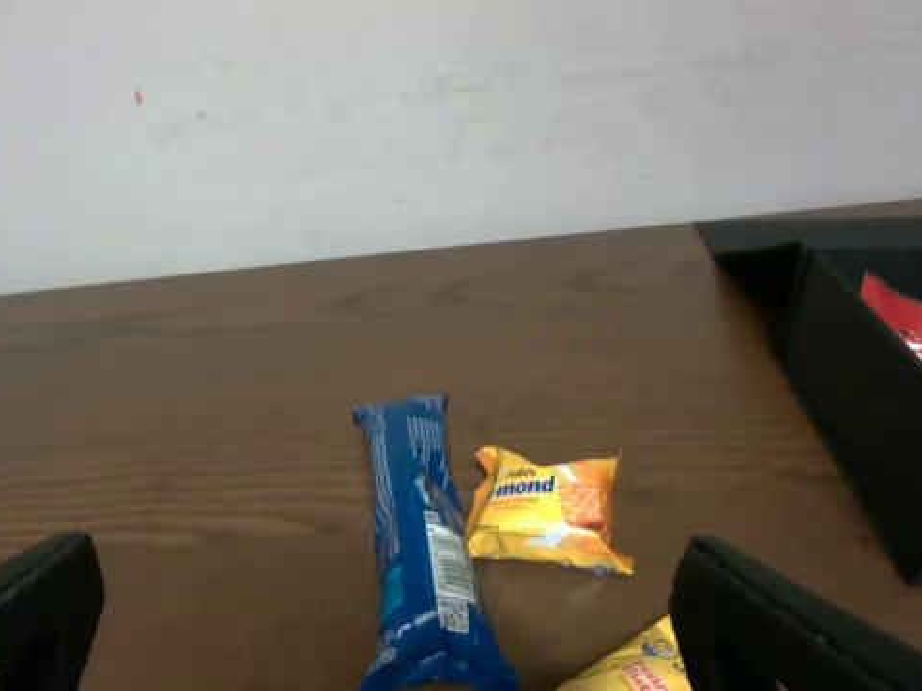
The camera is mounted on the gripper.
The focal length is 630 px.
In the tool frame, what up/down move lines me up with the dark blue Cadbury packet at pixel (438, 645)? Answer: Down 122 mm.
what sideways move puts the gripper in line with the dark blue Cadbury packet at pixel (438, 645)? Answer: Right 21 mm.
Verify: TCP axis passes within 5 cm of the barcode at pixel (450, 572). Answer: No.
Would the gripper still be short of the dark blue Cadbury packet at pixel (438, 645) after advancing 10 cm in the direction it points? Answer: No.
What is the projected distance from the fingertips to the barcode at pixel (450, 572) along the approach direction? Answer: 107 mm.
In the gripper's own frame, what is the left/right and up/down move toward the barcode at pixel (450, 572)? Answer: Right 27 mm, down 112 mm.
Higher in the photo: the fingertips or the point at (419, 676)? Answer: The fingertips.
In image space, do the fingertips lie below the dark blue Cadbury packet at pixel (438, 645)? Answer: No.
